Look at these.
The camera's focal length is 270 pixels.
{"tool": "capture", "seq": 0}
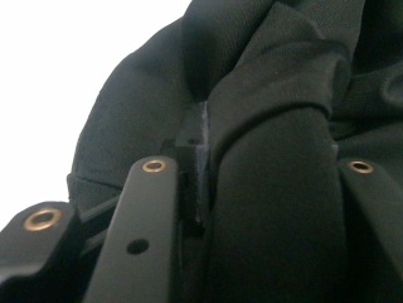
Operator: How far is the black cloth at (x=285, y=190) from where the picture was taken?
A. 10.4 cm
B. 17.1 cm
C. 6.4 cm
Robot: C
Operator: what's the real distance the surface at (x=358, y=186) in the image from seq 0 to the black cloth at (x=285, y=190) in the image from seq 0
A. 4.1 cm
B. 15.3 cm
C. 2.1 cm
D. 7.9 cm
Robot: C
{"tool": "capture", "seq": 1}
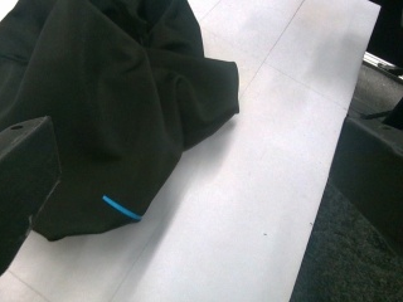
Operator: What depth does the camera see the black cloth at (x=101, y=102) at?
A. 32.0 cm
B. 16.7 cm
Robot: B
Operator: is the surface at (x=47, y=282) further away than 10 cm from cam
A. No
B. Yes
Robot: B
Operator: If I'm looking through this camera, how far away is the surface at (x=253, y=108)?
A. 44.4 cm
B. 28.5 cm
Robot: B
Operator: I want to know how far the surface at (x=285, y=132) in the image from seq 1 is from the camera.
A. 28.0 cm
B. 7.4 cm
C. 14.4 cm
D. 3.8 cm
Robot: A
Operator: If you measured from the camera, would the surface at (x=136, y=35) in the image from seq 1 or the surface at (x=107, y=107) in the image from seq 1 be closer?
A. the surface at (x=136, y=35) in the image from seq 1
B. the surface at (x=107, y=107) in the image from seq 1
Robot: B
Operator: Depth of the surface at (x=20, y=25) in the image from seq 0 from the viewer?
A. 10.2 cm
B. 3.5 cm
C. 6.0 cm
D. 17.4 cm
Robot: D
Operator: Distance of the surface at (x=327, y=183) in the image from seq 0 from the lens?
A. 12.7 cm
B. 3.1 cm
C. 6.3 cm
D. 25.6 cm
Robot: C
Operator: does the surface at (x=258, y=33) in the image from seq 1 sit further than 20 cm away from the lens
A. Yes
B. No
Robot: A
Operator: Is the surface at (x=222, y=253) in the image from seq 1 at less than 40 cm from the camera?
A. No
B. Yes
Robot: B
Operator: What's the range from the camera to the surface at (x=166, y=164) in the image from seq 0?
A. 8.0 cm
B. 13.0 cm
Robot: A
